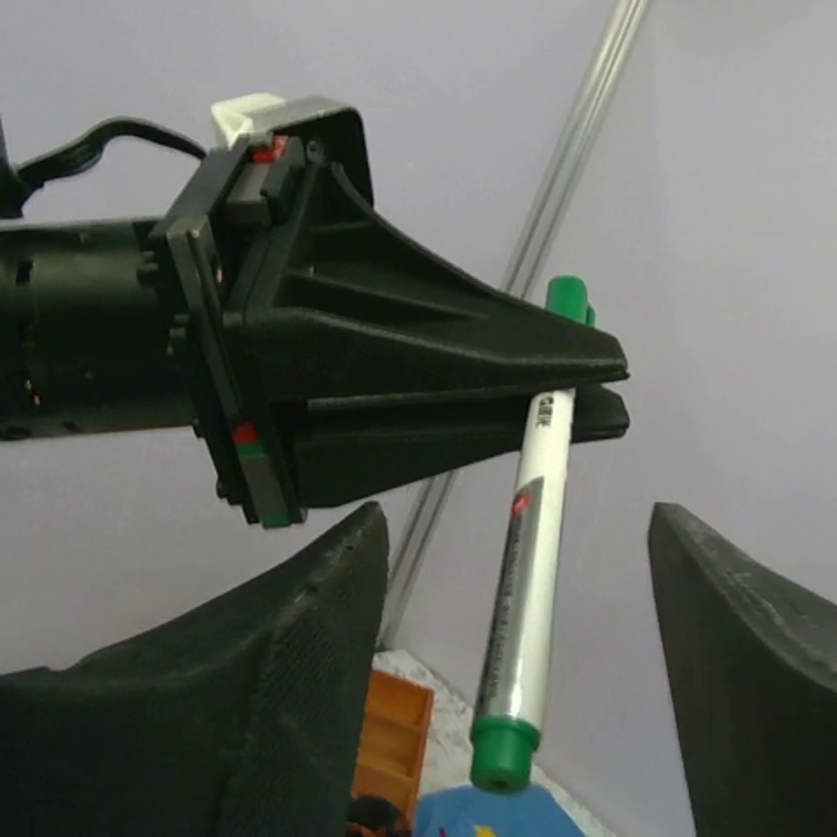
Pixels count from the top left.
Where is the untouched green cap at (504, 736) left-right relative to the gripper fingers, and how far? Answer: Compared with the fingertips, the untouched green cap at (504, 736) sits off to the side by 0.2 cm to the left.
Is the marker at (515, 670) less than 1.9 cm from where the fingers end? (Y/N) Answer: N.
